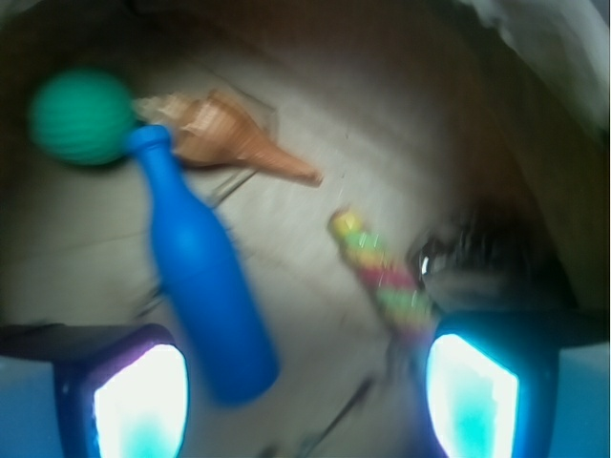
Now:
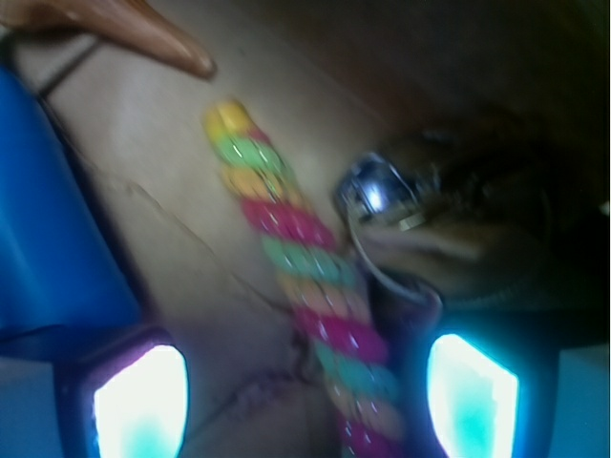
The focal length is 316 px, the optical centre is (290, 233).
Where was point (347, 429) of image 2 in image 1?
hidden
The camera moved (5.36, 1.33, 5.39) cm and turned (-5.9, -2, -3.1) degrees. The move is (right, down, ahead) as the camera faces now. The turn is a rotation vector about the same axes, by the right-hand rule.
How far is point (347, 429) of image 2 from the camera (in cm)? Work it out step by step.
Match in image 1: hidden, so can't triangulate
Depth by eye: about 7.8 cm
